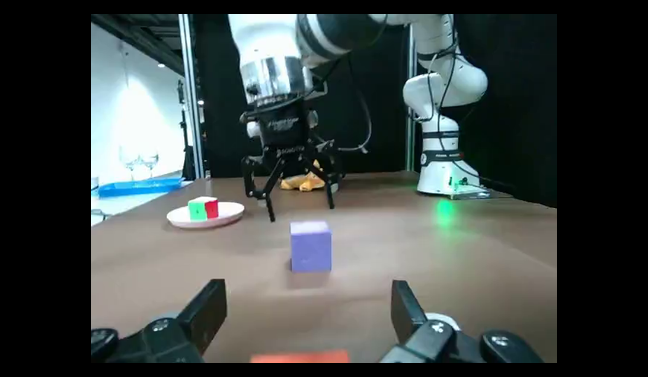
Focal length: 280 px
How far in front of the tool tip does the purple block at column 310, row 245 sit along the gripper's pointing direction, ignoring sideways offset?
About 25.3 centimetres
